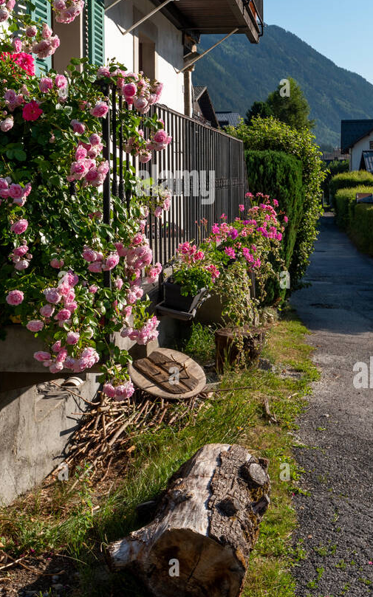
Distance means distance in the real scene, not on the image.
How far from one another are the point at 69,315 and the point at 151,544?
4.41ft

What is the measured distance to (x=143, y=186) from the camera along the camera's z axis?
412 centimetres

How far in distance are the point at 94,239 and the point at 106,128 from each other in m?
0.84

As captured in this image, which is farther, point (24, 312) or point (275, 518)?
point (275, 518)

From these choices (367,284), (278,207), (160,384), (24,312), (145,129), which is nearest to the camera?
(24,312)

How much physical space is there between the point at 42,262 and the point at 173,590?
1.81 meters

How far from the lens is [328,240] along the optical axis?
34.2 metres

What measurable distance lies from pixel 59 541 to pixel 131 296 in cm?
162

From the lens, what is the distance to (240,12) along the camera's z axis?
961 cm

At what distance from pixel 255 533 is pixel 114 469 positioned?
1576 mm

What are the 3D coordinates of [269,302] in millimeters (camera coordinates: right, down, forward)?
(1439, 63, 12516)

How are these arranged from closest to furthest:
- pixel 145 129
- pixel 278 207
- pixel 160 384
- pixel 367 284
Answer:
pixel 145 129 → pixel 160 384 → pixel 278 207 → pixel 367 284

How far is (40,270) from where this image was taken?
3.15 m

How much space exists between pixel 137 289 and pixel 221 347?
4.24 meters

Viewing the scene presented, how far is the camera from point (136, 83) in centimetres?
363

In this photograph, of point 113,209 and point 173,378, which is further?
point 173,378

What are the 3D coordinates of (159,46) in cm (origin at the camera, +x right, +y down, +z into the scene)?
(-35, -336, 929)

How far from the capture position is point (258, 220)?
9.69m

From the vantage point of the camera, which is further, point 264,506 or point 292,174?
point 292,174

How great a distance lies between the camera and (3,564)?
13.1 feet

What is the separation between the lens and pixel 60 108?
306 centimetres

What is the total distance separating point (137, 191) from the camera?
3958 mm

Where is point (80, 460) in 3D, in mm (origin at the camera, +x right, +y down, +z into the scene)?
(-793, 1191, 5497)
